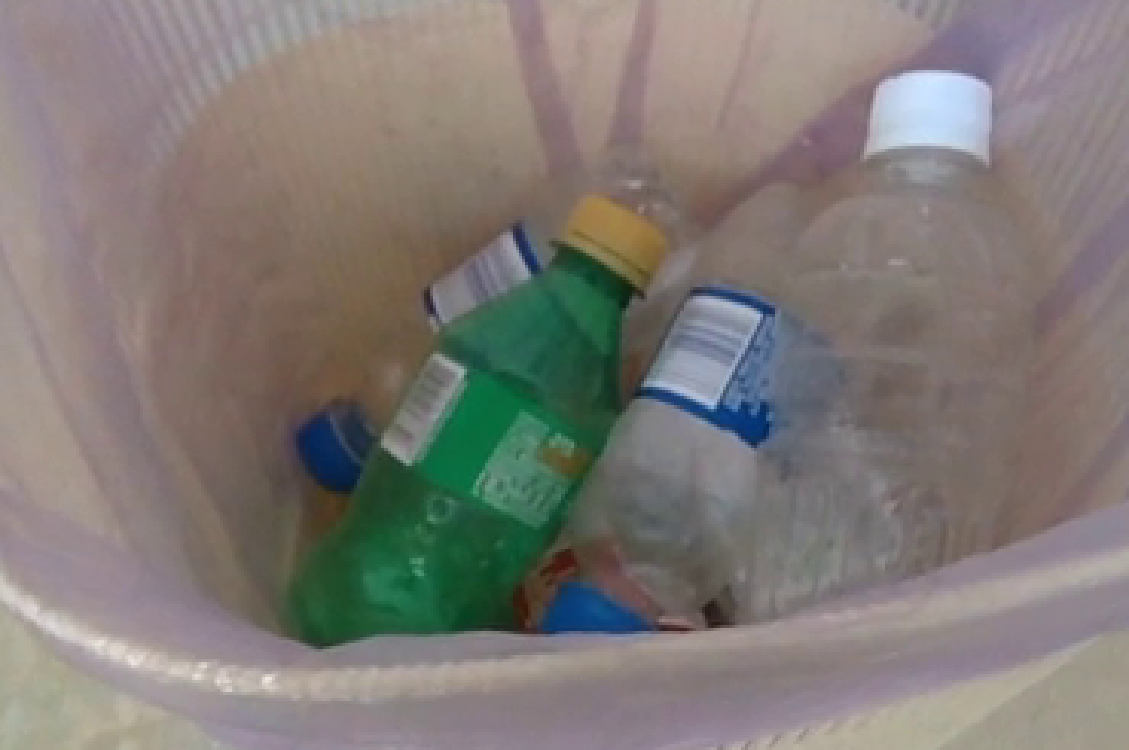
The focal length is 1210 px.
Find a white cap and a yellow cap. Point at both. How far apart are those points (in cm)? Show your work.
White cap: pixel (923, 111), depth ≈ 30.0 cm
Yellow cap: pixel (605, 227), depth ≈ 34.4 cm
Offset in the image plane ≈ 7.8 cm
Depth offset = 34.4 − 30.0 = 4.4 cm
Straight-line distance = √(offset in the image plane² + depth offset²) = √(7.8² + 4.4²) = 9.0 cm
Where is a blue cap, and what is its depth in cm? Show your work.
Pixel: (334, 440)
Opposite edges: (309, 474), (367, 415)
Size in the image = √((367 − 309)² + (474 − 415)²) = 83 px
Real size ≈ 2.9 cm
Distance = focal length × real size / size in the image = 1210 × 2.9 / 83 = 42.3 cm
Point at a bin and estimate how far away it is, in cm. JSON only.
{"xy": [230, 50], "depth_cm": 32.5}
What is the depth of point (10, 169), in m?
0.229
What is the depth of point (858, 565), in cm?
32.8
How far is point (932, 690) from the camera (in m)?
0.178
